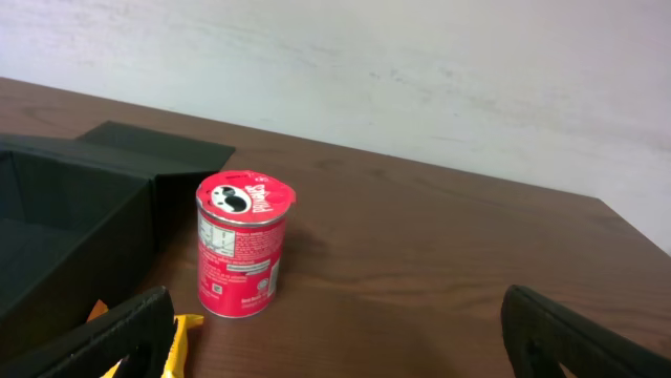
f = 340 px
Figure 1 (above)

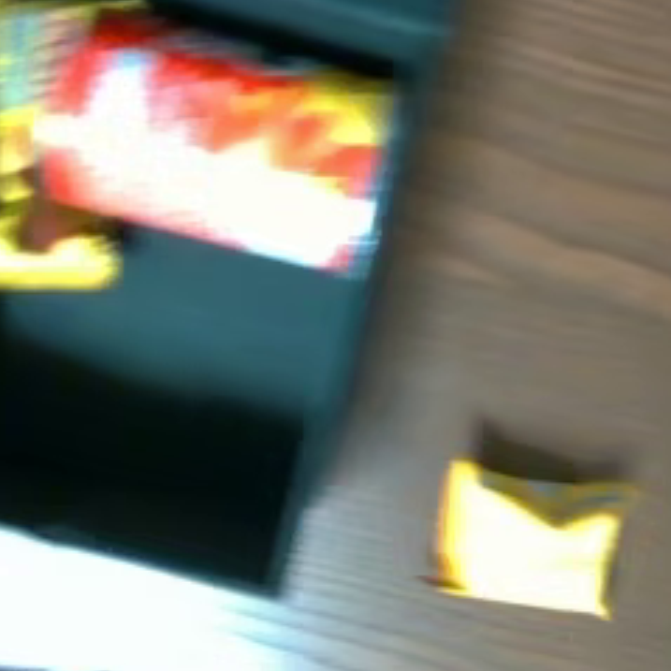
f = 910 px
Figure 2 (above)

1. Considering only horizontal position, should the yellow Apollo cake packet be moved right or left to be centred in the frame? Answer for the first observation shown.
Right.
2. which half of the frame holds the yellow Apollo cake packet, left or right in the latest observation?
Right.
